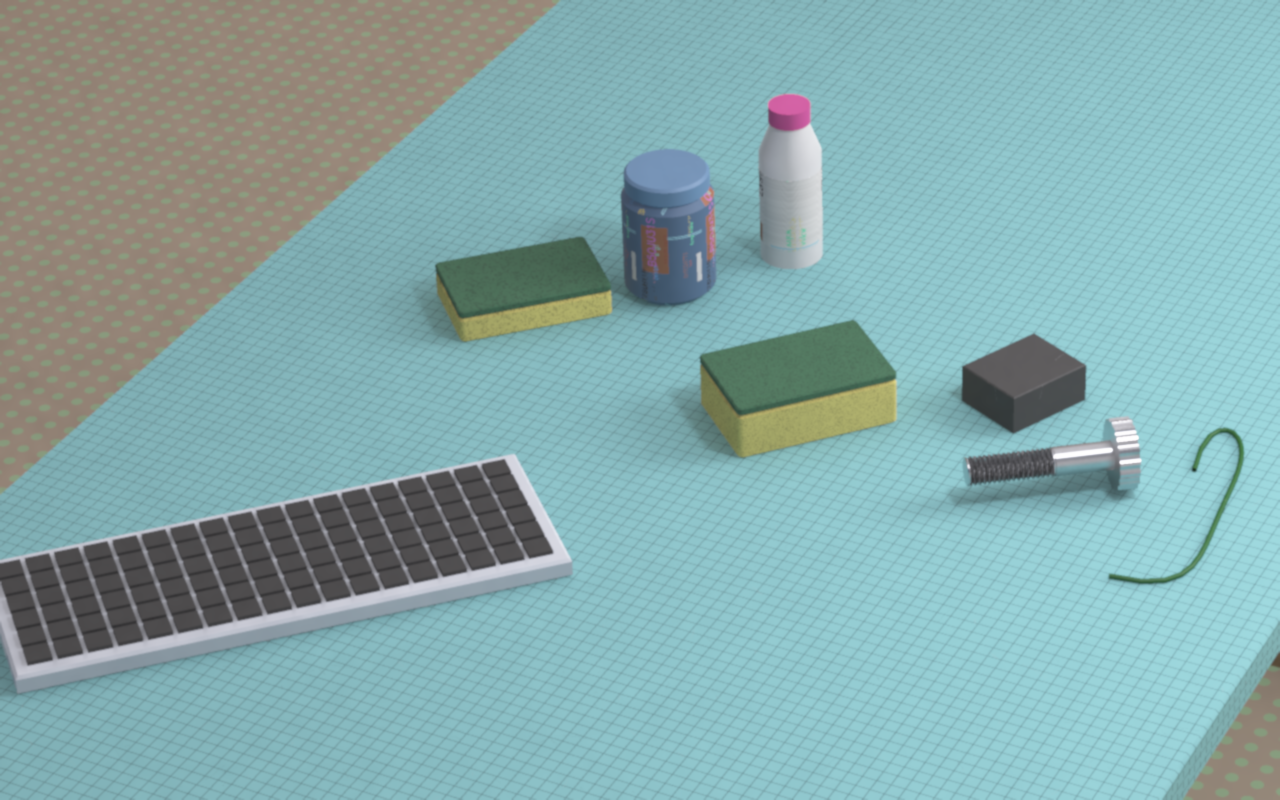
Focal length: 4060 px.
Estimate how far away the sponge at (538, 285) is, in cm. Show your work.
Physical size ≈ 11.6 cm
Opposite edges: (442, 303), (604, 273)
Size in pixels = √((604 - 442)² + (303 - 273)²) = 165 px
Depth = focal length × physical size / size in pixels = 4060 × 11.6 / 165 = 285.4 cm
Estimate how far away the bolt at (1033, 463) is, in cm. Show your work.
Physical size ≈ 11.4 cm
Opposite edges: (963, 472), (1139, 451)
Size in pixels = √((1139 - 963)² + (472 - 451)²) = 177 px
Depth = focal length × physical size / size in pixels = 4060 × 11.4 / 177 = 261.5 cm
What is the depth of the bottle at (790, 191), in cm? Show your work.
Physical size ≈ 12.8 cm
Opposite edges: (789, 94), (791, 268)
Size in pixels = √((791 - 789)² + (268 - 94)²) = 174 px
Depth = focal length × physical size / size in pixels = 4060 × 12.8 / 174 = 298.7 cm
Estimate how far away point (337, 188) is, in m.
4.661
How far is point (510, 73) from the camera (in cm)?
315.1
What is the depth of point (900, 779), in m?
2.404
